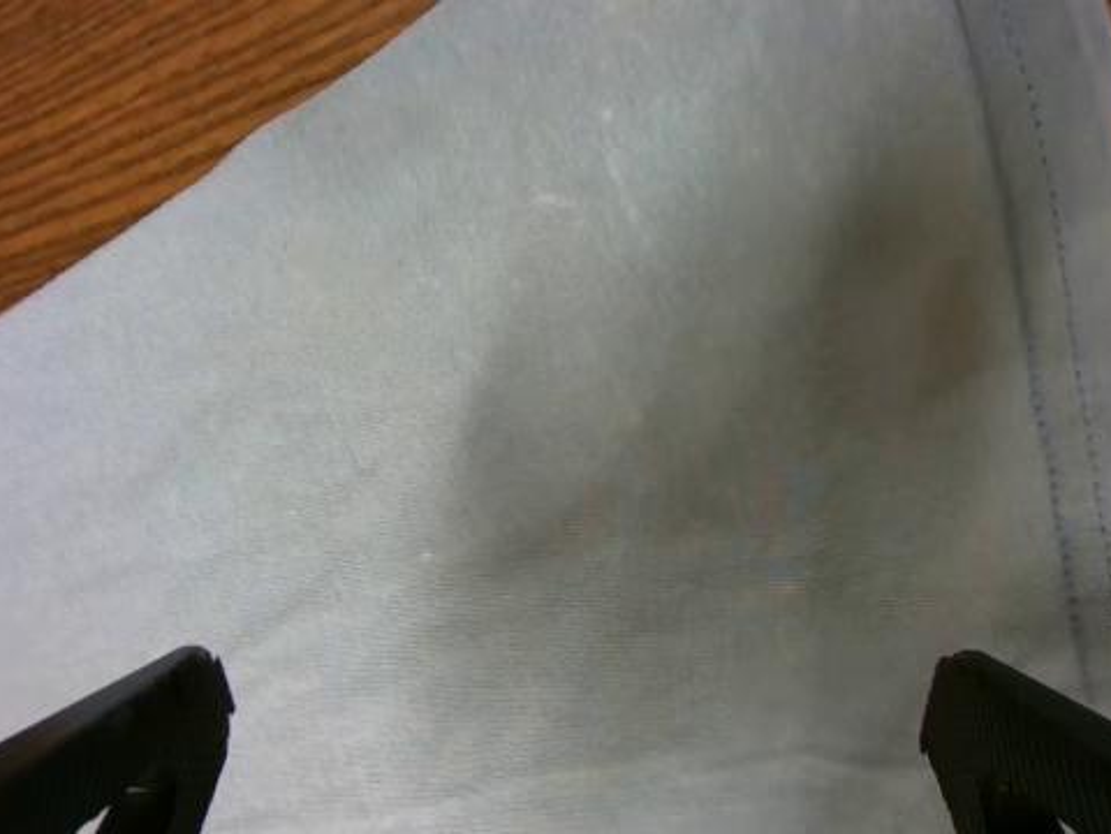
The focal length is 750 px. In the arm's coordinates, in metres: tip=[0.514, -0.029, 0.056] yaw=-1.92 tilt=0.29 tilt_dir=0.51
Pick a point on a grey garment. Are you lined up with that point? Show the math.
Grey garment: pixel (600, 408)
Spot straight below the gripper: (642, 520)
Gap right in the image ≈ -0.009 m
Gap up in the image ≈ 0.022 m
Image right, in the arm's axes = (cos(yaw), sin(yaw)) = (cos(-1.92), sin(-1.92)) = (-0.342, -0.940)
Image up, in the arm's axes = (-sin(yaw), cos(yaw)) = (0.940, -0.342)
Move = gap right * image right + gap up * image up = -0.009 * (-0.342, -0.940) + 0.022 * (0.940, -0.342) = (0.024, 0.001) m
Goal = tip + move = (0.514, -0.029) + (0.024, 0.001) = (0.538, -0.028) m
Length of the move = sqrt(0.024^2 + 0.001^2) = 0.024 m
Lined up (within 0.02 m)? 0.024 >= 0.02, so no
